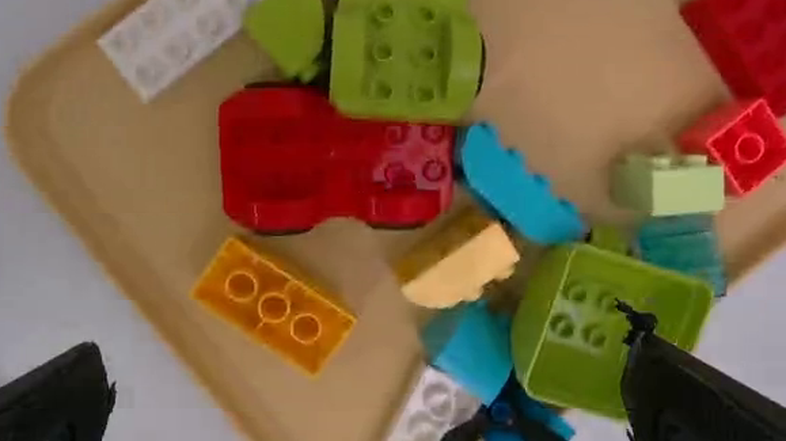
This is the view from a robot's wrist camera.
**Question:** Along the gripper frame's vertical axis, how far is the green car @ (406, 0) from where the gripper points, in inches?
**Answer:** It's 1.7in up.

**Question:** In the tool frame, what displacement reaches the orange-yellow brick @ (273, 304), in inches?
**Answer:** Move 1.5in left, 2.9in down and 4.2in forward.

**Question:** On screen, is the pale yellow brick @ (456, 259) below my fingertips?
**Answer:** No.

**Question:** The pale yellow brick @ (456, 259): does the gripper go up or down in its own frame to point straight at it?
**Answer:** It's down in the gripper's frame.

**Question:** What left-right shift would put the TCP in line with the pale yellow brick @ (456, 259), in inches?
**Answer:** 1.5in right or so.

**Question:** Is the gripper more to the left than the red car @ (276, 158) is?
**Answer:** no

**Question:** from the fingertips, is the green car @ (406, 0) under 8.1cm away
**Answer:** no

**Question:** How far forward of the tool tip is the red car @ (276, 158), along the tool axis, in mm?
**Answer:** 122mm.

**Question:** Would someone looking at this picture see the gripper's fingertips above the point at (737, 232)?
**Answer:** No.

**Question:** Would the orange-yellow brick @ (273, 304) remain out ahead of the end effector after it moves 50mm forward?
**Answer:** yes

